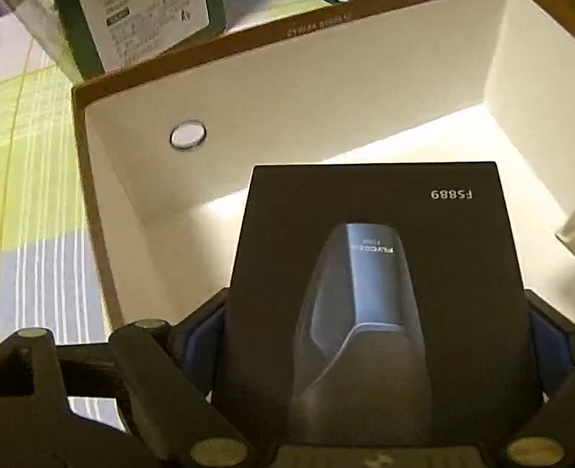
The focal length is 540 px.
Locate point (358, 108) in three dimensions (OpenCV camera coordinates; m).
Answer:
(0.040, -0.072, 0.302)

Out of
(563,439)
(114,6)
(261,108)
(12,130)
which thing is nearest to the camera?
(563,439)

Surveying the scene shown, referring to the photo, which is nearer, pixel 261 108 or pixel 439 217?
pixel 439 217

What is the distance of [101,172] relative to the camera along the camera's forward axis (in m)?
0.227

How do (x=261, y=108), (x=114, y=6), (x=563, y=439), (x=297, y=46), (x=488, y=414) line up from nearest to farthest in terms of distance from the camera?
1. (x=563, y=439)
2. (x=488, y=414)
3. (x=297, y=46)
4. (x=261, y=108)
5. (x=114, y=6)

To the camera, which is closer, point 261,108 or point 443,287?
point 443,287

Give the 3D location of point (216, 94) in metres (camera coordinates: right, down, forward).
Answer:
(-0.035, -0.066, 0.256)

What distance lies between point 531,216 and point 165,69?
0.728ft

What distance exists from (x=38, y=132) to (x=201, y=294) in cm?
19.1

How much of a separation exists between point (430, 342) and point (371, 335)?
0.014 metres

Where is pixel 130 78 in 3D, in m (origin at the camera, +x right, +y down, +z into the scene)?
(-0.072, -0.067, 0.228)

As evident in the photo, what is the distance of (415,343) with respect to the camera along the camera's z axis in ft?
0.385

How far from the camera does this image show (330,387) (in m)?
0.116

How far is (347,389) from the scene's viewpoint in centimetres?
11.5

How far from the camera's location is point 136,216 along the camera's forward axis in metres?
0.294

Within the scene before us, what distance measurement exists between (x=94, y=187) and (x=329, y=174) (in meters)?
0.106

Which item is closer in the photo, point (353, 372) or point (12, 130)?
point (353, 372)

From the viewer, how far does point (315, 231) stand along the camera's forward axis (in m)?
0.136

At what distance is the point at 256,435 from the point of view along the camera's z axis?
0.118 m

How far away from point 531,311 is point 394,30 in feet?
0.619

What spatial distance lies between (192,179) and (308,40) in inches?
4.04

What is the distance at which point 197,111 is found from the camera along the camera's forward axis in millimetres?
260

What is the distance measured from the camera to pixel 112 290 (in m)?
0.176
